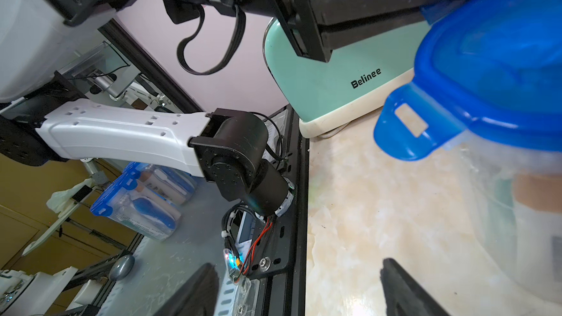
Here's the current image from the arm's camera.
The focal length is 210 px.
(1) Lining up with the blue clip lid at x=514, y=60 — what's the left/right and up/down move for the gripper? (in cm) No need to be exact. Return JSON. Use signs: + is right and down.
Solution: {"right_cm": 8, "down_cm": -8}
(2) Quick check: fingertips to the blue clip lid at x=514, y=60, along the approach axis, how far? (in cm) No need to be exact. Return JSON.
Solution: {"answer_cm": 2}
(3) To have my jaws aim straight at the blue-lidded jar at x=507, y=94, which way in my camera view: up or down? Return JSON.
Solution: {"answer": "up"}
